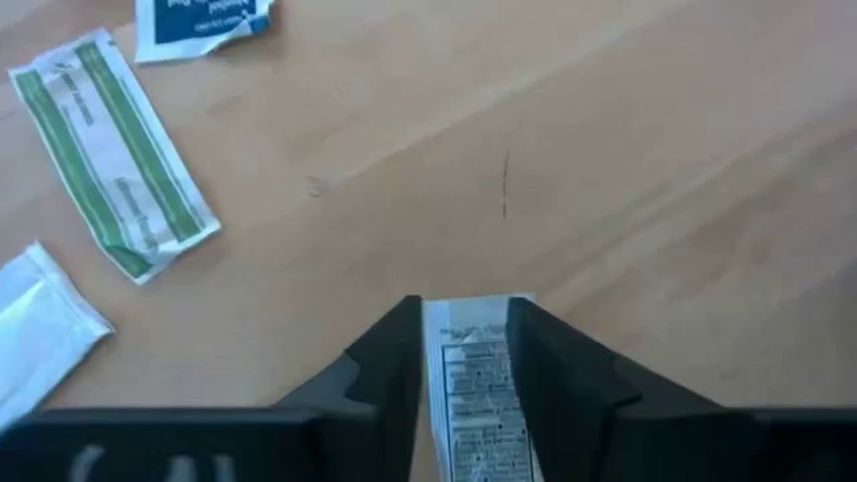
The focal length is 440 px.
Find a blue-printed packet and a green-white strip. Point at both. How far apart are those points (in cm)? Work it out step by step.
Blue-printed packet: pixel (201, 20), depth ≈ 14.2 cm
Green-white strip: pixel (115, 153), depth ≈ 13.5 cm
Difference across the image ≈ 5.1 cm
Depth difference = 14.2 − 13.5 = 0.7 cm
Total distance = √(difference across the image² + depth difference²) = √(5.1² + 0.7²) = 5.1 cm
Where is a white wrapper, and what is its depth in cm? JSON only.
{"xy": [39, 334], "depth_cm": 12.5}
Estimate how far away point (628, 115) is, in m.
0.13
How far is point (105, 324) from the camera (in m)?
0.12
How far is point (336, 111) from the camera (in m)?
0.13
